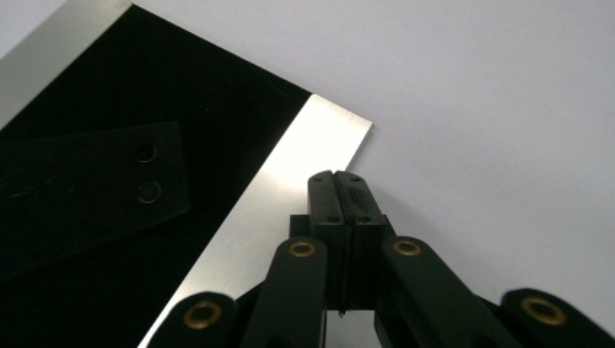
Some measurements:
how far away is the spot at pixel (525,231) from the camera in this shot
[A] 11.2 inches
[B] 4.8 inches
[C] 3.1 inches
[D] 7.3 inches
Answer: B
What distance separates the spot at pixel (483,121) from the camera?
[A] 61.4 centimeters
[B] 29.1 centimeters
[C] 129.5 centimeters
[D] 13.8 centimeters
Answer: D
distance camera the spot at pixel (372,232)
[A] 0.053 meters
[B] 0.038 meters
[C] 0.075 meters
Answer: C
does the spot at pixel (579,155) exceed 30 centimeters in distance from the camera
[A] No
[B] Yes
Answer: A
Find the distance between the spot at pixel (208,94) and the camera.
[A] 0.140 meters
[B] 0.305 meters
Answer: A
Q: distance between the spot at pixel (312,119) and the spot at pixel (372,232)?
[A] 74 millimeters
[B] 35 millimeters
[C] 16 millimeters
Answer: A
